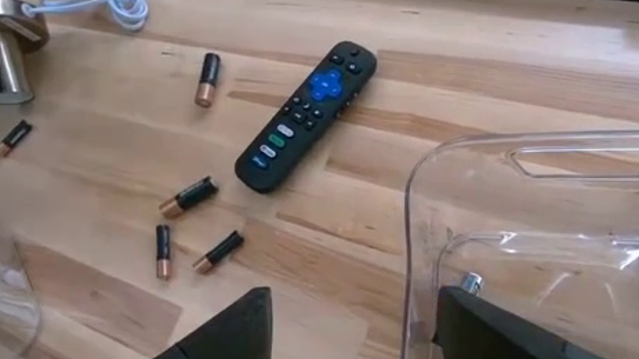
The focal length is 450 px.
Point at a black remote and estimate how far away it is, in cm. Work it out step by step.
Position in the image: (327, 91)
Edge pixels: (247, 185), (364, 49)
Apparent span = √((364 - 247)² + (185 - 49)²) = 179 px
Actual span ≈ 14.0 cm
Depth = focal length × actual span / apparent span = 450 × 14.0 / 179 = 35.2 cm
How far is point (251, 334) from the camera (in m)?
0.081
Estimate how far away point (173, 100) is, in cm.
41.1
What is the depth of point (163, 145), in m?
0.397
